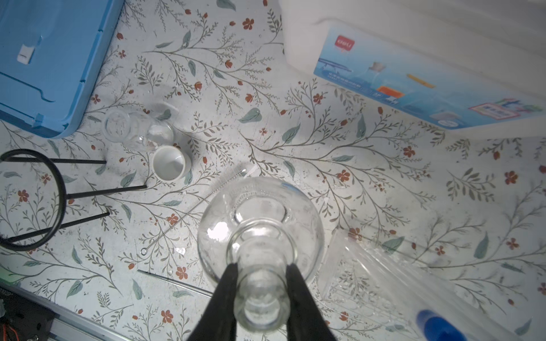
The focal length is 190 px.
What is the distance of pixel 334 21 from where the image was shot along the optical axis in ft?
0.49

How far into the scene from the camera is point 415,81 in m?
0.18

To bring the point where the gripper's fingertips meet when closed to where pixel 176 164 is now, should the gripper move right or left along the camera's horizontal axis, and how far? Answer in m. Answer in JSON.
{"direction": "left", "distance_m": 0.120}

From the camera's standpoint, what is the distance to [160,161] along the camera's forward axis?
9.96 inches

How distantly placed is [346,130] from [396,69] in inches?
3.86

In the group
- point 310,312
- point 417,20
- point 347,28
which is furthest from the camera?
point 347,28

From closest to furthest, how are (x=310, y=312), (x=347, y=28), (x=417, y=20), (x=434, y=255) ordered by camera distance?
(x=310, y=312)
(x=417, y=20)
(x=347, y=28)
(x=434, y=255)

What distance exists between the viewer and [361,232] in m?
0.26

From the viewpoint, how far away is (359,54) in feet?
0.57

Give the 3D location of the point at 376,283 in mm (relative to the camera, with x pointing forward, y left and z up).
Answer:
(255, -152, -148)

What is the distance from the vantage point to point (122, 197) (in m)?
0.29

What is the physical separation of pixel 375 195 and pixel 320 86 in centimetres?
15.8

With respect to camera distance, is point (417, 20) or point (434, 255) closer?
point (417, 20)

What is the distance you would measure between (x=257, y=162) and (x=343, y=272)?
183mm

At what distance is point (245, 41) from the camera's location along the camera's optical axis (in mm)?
275

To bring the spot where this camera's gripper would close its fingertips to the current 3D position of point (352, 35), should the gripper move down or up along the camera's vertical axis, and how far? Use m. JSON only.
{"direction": "up", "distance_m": 0.150}

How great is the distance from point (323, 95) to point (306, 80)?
3.1 cm

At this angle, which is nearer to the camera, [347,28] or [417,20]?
[417,20]

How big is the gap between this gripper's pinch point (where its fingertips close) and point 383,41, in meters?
0.18

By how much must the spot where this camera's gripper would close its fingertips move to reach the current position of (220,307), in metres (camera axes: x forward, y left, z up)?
(-0.030, 0.013, 0.006)

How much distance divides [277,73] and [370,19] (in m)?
0.15

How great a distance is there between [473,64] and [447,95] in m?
0.05

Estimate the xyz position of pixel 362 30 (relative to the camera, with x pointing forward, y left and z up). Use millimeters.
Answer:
(147, -77, 98)

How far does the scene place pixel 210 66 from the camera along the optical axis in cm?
27.9

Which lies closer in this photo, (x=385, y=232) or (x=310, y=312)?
(x=310, y=312)

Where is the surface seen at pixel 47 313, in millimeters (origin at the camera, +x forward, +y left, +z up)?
(288, 325, -209)

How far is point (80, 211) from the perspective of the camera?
292 millimetres
